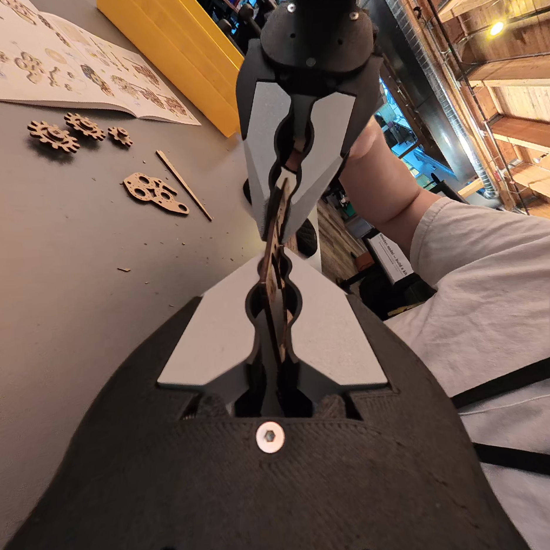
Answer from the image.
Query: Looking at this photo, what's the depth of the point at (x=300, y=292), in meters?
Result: It's roughly 0.10 m from the lens.
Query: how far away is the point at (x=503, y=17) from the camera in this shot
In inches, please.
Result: Maybe 136 in.
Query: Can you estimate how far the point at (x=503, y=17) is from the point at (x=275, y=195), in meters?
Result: approx 6.07 m
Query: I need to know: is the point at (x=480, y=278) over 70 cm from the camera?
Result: No
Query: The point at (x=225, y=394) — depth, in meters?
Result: Approximately 0.07 m.
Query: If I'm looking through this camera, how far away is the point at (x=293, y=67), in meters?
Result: About 0.15 m from the camera.
